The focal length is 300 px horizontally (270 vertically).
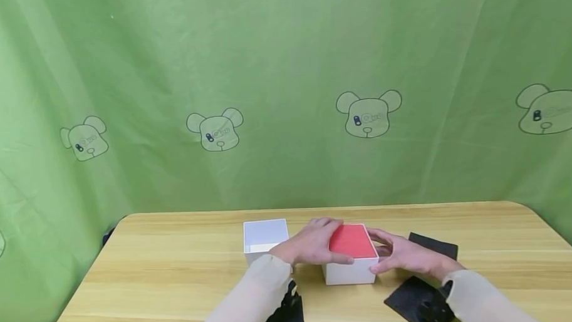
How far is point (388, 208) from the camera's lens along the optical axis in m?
0.80

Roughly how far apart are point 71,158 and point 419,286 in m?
0.76

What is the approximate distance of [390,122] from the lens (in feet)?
2.21

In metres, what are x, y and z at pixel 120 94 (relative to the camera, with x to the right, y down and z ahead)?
(-0.343, -0.156, 0.581)

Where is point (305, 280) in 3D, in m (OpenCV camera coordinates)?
(0.036, 0.265, 0.620)

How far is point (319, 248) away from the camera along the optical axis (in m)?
0.53

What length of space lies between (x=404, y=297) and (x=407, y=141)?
1.116 feet

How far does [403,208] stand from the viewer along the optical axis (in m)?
0.80

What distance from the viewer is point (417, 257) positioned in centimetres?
55.6

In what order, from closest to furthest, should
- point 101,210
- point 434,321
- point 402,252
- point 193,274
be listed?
point 434,321 → point 402,252 → point 193,274 → point 101,210

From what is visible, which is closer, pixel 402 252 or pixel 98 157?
pixel 402 252

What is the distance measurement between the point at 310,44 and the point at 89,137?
1.759ft

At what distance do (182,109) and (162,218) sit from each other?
37.6 cm

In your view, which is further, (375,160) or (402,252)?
(375,160)

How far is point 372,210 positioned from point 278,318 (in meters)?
0.38

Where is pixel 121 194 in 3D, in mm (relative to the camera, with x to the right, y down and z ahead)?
(-447, 102, 763)

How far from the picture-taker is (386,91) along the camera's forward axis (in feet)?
2.06

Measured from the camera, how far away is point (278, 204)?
0.82 m

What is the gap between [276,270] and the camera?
0.46 m

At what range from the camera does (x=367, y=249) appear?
581 millimetres

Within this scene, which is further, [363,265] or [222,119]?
[222,119]

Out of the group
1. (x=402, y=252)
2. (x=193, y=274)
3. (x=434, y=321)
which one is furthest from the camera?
(x=193, y=274)

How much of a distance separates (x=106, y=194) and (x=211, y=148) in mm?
324
